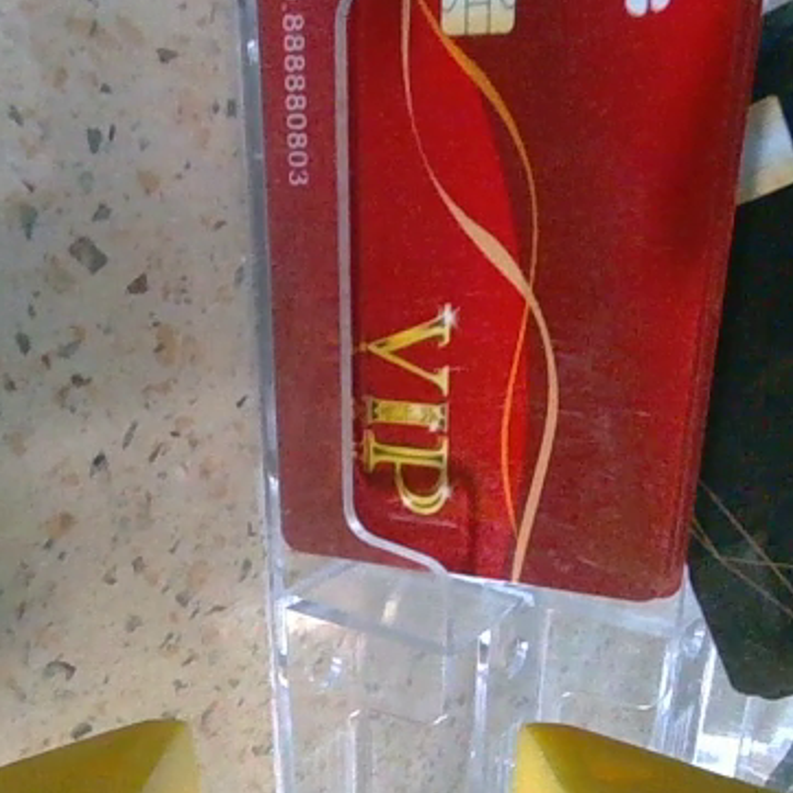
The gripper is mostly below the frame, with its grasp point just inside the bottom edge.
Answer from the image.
> Would the hand remain short of the red credit card at (539, 106) following a 3.3 inches forward move along its axis?
nope
> Is the gripper to the left of the red credit card at (539, 106) in the image?
yep
> In the eye-in-hand camera, how far vertically is the red credit card at (539, 106) from the gripper's approach line in inches?
2.5 inches up
